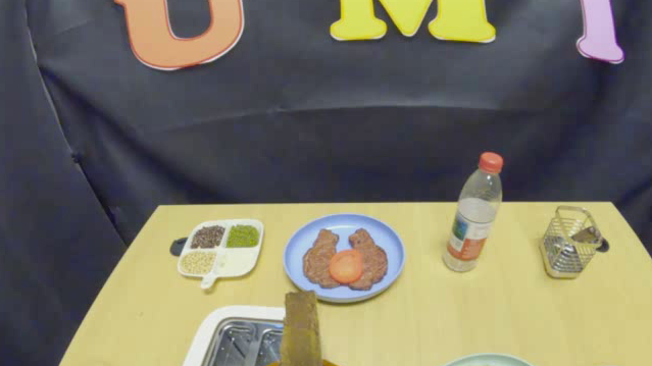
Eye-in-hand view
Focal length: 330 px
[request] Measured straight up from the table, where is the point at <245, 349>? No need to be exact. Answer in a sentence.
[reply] Its height is 5 inches.
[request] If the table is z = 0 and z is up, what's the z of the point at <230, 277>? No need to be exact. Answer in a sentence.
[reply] It's 0 inches up.
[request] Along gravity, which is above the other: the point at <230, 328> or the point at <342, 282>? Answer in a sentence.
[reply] The point at <230, 328> is higher.
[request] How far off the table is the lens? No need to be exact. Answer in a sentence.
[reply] It's 17 inches up.
